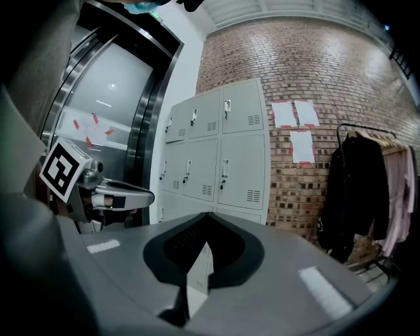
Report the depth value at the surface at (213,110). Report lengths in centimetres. About 72.0 cm.
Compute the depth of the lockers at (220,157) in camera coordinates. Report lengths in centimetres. About 63.0 cm.
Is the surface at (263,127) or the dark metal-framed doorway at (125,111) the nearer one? The surface at (263,127).
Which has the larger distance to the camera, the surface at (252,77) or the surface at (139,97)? The surface at (252,77).
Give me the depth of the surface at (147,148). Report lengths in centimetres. About 79.0 cm.
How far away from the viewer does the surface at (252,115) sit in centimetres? About 55.8 cm.
